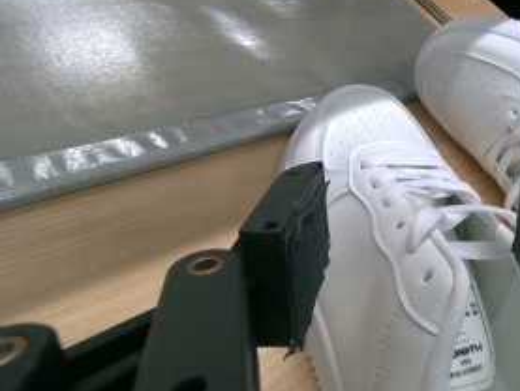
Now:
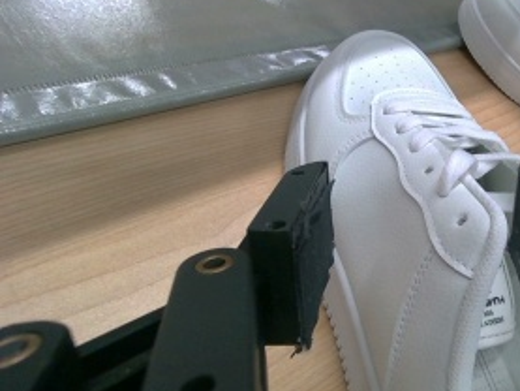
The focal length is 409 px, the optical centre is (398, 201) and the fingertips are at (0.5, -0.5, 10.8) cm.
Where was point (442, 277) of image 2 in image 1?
[409, 333]
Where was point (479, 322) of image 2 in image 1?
[454, 373]
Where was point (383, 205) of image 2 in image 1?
[358, 259]
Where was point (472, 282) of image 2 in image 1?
[437, 339]
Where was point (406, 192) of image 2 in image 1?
[378, 247]
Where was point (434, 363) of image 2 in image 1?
out of view
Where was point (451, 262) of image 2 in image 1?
[417, 318]
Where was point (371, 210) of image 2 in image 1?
[348, 264]
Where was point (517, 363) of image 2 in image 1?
out of view
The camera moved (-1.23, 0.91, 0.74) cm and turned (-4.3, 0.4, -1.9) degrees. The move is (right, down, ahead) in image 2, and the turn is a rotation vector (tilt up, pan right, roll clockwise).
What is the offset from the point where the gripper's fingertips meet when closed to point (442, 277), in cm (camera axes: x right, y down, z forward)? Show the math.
Match in image 1: (409, 333)
Lens distortion: small
Without the rotation = (409, 333) rotated by (4.3, -0.4, 1.9) degrees = (402, 300)
Shift in x = 402 - 442 = -40 px
Pixels from centre = 402 - 398 = 4 px
Depth = (focal length * move right - pixels from centre * move ahead) / shift = (409 * (-1.23) - 4 * 0.74) / (-40) = (-503.07 - 2.96) / (-40) = -506.03 / (-40) = 12.7 cm
Right of the camera = (x - centre x) * depth / focal length = (442 - 398) * 12.7 / 409 = 1.4 cm
Down from the camera = (y - centre y) * depth / focal length = (277 - 201) * 12.7 / 409 = 2.4 cm
Offset = (right, down, depth) - fingertips = (1.4, 2.4, 12.7) - (0.5, -0.5, 10.8) = (0.9, 2.9, 1.9) cm
Between the fingers? no
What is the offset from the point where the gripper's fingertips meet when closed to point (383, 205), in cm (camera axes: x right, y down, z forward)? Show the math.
Match in image 1: (358, 259)
Lens distortion: small
Without the rotation = (358, 259) rotated by (4.3, -0.4, 1.9) degrees = (354, 227)
Shift in x = 354 - 383 = -29 px
Pixels from centre = 354 - 398 = -44 px
Depth = (focal length * move right - pixels from centre * move ahead) / shift = (409 * (-1.23) - (-44) * 0.74) / (-29) = (-503.07 - (-32.56)) / (-29) = -470.51 / (-29) = 16.2 cm
Right of the camera = (x - centre x) * depth / focal length = (383 - 398) * 16.2 / 409 = -0.6 cm
Down from the camera = (y - centre y) * depth / focal length = (205 - 201) * 16.2 / 409 = 0.2 cm
Offset = (right, down, depth) - fingertips = (-0.6, 0.2, 16.2) - (0.5, -0.5, 10.8) = (-1.1, 0.7, 5.4) cm
Between the fingers? no
